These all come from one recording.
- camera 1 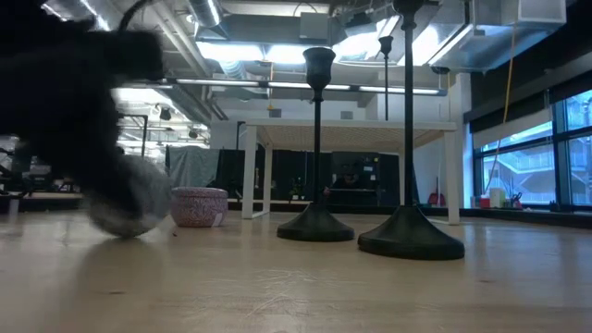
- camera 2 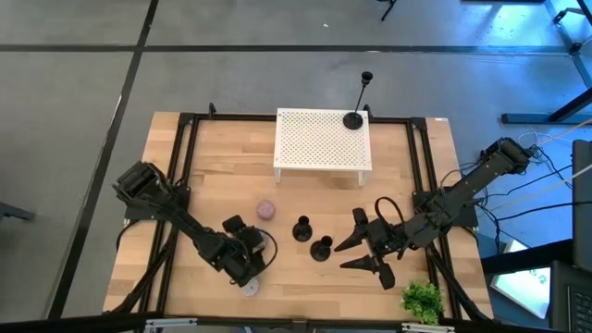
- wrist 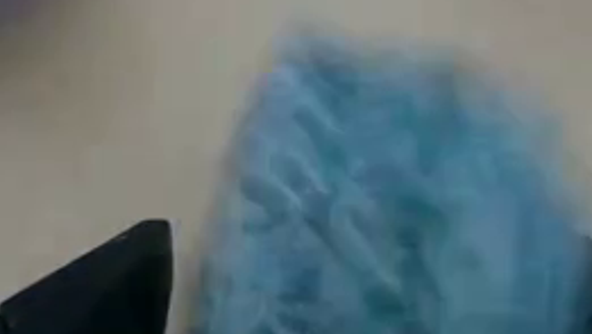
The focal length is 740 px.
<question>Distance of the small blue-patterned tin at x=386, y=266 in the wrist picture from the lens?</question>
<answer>0.086 meters</answer>
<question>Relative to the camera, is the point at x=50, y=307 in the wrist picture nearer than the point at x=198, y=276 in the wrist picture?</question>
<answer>Yes</answer>
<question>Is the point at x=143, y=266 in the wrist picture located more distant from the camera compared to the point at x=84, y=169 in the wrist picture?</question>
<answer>No</answer>
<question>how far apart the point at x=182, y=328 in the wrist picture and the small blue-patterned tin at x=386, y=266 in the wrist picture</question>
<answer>0.053 meters</answer>
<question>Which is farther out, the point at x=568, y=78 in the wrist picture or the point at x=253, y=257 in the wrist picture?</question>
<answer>The point at x=568, y=78 in the wrist picture</answer>
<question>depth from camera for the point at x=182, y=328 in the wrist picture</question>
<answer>0.127 meters</answer>
